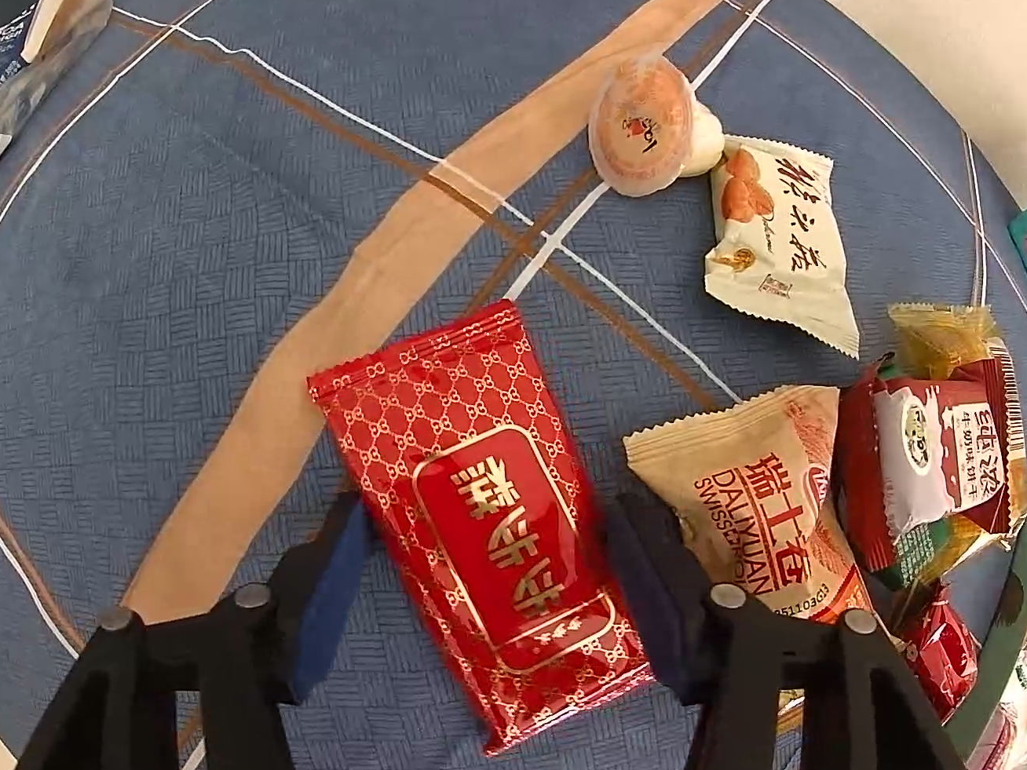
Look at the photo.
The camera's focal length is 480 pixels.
Prompt: gripper aperture needed for the red packet located at (449,429)? Use meters.
Response: 0.050m

